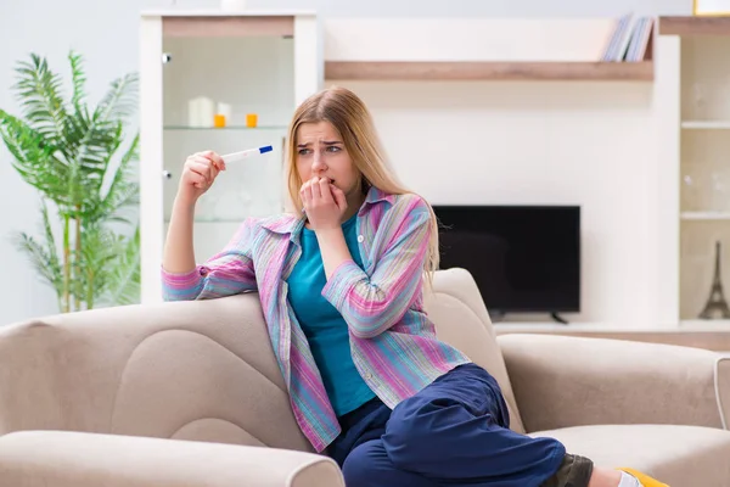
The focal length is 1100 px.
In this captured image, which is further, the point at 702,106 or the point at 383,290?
the point at 702,106

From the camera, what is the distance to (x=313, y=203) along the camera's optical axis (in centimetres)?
211

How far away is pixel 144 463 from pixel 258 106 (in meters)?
3.57

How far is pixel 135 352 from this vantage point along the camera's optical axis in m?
1.86

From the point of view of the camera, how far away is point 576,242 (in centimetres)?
516

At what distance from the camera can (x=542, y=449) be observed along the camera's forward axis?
1.85 meters

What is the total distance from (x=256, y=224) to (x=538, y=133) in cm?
321

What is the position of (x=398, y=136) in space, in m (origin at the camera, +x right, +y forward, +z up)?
(0.16, 5.27, 0.51)

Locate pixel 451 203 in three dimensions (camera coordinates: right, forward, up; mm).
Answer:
(416, 5266, 189)

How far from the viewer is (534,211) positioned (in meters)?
5.16

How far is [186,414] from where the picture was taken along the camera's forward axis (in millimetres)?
1881

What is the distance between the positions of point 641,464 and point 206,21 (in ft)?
11.0

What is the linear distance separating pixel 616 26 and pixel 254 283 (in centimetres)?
339

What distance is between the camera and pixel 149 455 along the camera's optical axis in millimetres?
1447

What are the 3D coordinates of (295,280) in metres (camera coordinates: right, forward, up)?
(-0.14, 2.13, -0.07)

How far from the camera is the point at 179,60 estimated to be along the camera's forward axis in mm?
4883

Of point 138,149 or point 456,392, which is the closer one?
point 456,392

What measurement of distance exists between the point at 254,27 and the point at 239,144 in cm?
52

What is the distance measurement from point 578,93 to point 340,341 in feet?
11.4

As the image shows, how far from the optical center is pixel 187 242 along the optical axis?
2.11 metres

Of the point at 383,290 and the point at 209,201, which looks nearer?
the point at 383,290
